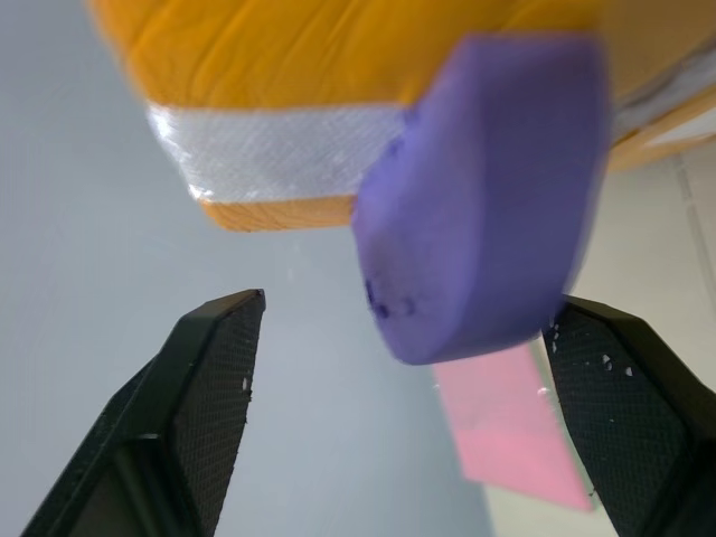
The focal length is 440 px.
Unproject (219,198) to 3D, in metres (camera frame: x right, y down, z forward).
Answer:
(-0.032, -0.017, 0.102)

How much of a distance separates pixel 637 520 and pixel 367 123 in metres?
0.077

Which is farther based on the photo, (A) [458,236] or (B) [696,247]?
(B) [696,247]

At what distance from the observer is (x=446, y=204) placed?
2.69 inches

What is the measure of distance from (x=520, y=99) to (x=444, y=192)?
0.017 metres

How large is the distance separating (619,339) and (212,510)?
0.073 meters

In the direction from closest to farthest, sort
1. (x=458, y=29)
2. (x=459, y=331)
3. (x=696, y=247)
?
(x=458, y=29) < (x=459, y=331) < (x=696, y=247)

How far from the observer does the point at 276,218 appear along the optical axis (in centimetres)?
11.0

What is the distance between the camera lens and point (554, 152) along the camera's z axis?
6.3cm

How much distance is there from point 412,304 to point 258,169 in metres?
0.041

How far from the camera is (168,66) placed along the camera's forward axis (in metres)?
0.065

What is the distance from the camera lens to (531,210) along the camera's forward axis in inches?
2.55

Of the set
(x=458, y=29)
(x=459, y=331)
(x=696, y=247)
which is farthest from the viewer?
(x=696, y=247)

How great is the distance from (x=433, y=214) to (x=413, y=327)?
0.096 feet

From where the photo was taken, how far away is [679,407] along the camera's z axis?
0.061m

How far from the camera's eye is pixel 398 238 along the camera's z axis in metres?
0.085

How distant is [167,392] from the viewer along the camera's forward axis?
0.209ft

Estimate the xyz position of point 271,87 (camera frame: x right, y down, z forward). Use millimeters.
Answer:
(-13, -28, 68)

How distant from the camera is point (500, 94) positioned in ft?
0.198

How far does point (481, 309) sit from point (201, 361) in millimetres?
47

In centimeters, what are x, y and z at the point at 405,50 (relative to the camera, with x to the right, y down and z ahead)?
(0.7, -3.1, 6.2)

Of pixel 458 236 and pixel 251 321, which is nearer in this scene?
pixel 458 236

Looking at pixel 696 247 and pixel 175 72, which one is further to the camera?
pixel 696 247
